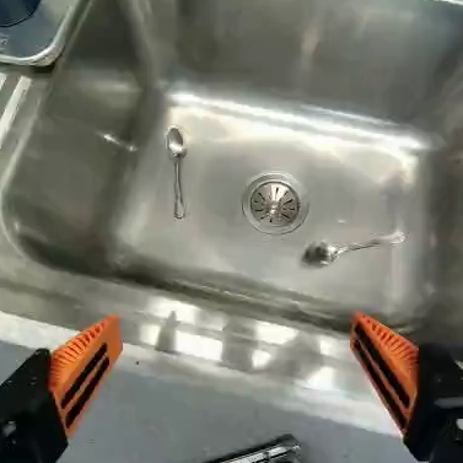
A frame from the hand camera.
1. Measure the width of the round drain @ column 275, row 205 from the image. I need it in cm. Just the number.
10.2
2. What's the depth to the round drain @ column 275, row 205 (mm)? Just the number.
502
